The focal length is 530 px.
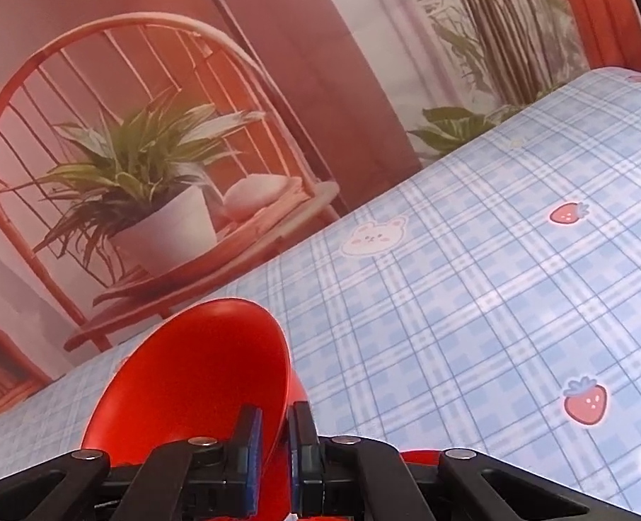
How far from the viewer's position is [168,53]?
0.554 m

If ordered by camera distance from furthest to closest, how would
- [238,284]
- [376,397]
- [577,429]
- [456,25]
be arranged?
[456,25]
[238,284]
[376,397]
[577,429]

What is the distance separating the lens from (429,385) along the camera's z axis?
31.2cm

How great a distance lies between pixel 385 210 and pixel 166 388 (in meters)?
0.333

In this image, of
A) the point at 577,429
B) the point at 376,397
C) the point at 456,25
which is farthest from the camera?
the point at 456,25

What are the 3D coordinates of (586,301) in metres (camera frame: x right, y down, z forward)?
(0.163, 0.023, 0.294)

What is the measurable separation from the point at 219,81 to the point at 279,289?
267mm

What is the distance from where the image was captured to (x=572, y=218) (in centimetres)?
35.2

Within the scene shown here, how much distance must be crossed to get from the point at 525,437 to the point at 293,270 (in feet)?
0.957

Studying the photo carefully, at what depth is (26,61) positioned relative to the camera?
519mm

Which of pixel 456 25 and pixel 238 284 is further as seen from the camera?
pixel 456 25

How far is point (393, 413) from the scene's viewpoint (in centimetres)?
31.1

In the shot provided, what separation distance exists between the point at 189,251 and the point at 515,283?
1.512ft

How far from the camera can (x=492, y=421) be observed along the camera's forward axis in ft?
0.887

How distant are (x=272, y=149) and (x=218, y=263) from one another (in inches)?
6.66

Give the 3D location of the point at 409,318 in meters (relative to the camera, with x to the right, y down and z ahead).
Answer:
(0.063, 0.040, 0.365)

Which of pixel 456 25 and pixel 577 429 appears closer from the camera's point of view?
pixel 577 429

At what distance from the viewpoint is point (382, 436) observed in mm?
301

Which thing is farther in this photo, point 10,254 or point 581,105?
point 10,254

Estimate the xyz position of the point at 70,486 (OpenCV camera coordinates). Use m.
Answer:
(-0.040, 0.037, 0.073)

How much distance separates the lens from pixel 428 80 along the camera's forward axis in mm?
626

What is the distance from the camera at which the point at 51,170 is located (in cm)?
59.5

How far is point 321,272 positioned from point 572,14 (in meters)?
0.481
